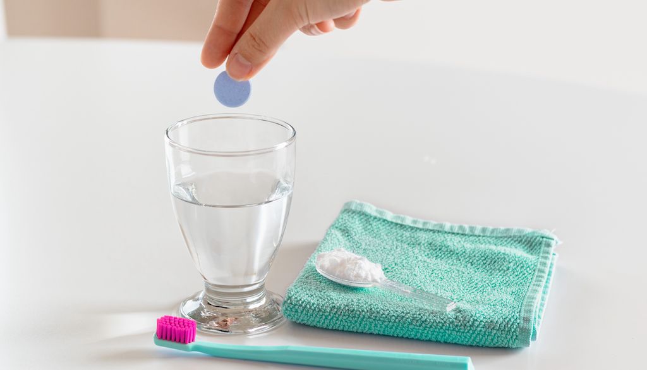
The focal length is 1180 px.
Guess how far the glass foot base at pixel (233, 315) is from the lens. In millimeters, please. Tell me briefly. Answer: About 653 mm.
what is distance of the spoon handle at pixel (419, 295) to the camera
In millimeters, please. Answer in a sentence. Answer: It's roughly 654 mm from the lens.
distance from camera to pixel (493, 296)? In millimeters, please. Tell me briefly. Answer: Somewhere near 657 mm.
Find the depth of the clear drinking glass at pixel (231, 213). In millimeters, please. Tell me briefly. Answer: Maybe 634 mm.
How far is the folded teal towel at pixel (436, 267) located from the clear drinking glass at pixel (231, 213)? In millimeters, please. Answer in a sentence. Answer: I'd say 137 mm.
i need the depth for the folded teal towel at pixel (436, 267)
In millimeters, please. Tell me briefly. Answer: 698 mm.
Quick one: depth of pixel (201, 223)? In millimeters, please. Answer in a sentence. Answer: The depth is 639 mm.
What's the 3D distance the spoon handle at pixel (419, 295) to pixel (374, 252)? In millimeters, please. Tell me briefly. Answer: About 70 mm.
